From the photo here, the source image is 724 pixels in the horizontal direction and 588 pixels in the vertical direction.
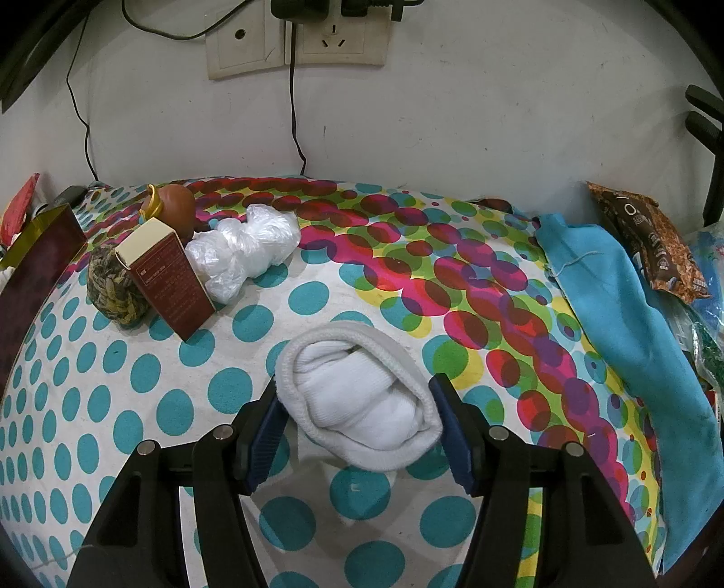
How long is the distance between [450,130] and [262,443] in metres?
0.252

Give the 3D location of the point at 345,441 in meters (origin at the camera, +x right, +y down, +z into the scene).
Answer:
(-0.006, 0.049, 0.094)

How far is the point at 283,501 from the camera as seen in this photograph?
91 millimetres

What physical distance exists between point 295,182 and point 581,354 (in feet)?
0.910

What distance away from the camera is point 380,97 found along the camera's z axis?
0.606ft

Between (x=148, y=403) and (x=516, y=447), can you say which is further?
(x=148, y=403)

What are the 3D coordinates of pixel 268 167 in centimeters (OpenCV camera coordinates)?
(-9.7, -14.6, 25.4)

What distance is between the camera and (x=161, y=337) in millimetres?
135

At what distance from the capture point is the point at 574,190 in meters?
0.200

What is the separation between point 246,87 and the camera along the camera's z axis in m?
0.183

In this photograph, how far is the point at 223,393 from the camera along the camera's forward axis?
11.9 centimetres

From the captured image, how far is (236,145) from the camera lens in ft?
0.771

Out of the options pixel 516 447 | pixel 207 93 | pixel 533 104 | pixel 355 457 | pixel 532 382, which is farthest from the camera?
pixel 207 93

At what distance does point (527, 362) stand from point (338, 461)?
11.3 centimetres

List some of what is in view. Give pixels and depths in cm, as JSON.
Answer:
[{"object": "maroon box", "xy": [165, 276], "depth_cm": 10.7}, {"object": "dotted tablecloth", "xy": [149, 389], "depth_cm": 11.5}]

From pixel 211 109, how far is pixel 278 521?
0.334 m

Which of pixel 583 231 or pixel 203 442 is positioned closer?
pixel 203 442

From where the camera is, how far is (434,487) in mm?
97
